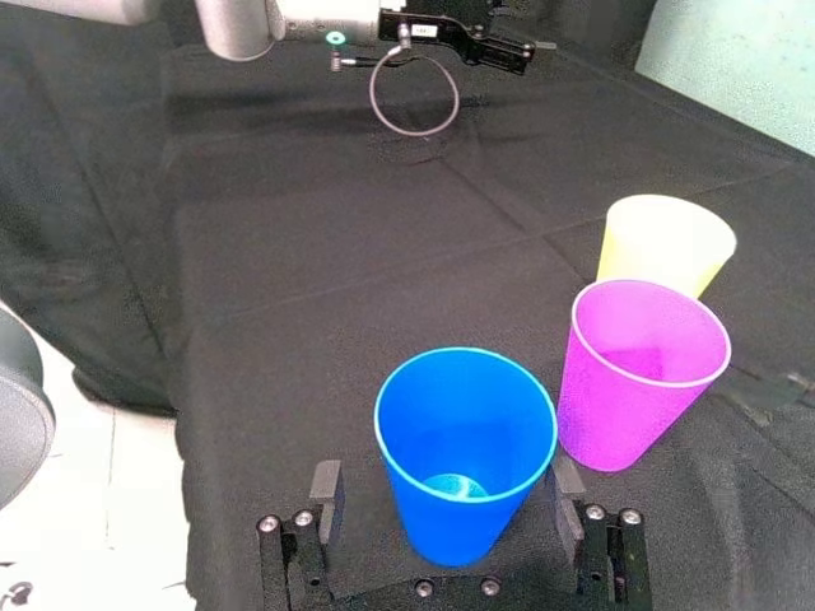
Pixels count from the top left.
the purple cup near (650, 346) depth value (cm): 24.6
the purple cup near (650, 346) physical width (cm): 5.5
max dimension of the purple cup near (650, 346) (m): 0.086
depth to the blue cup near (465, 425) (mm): 224
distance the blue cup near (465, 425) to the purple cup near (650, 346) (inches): 4.0
